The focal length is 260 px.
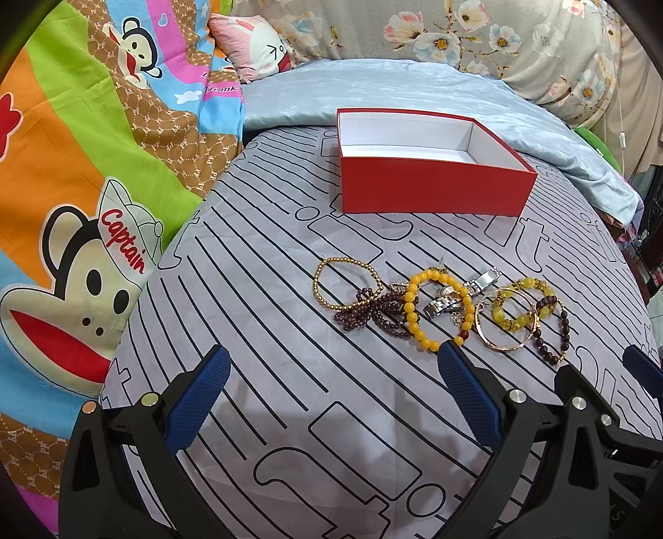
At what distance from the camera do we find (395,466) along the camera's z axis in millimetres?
121

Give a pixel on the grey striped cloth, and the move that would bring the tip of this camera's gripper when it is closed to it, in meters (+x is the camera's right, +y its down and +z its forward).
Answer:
[290,248], offset (-0.038, -0.054, 0.105)

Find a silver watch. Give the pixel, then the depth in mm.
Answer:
(476, 285), 193 mm

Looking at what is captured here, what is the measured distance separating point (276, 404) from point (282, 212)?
0.193 meters

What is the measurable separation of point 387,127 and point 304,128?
16.8 centimetres

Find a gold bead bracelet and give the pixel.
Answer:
[343, 284]

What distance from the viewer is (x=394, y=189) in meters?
0.237

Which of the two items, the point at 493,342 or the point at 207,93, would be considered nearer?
the point at 493,342

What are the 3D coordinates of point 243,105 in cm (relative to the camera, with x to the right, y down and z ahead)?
(-19.3, -35.9, 45.2)

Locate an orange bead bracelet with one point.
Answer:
[439,311]

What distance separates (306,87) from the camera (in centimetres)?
54.9

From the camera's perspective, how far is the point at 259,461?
0.412ft

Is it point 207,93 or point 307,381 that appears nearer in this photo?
point 307,381

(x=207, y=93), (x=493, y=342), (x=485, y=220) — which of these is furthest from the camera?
(x=207, y=93)

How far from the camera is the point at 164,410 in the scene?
0.198 feet

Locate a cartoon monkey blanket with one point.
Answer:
[83, 207]

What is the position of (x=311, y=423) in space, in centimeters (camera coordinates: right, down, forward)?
(-1.3, 10.0, 14.3)

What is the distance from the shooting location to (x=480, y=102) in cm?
51.7

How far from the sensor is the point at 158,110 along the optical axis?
0.305 m

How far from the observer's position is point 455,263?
21.8cm

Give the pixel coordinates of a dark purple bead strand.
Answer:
[373,312]

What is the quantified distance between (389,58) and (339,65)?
0.266 metres

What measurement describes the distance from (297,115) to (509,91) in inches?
43.68
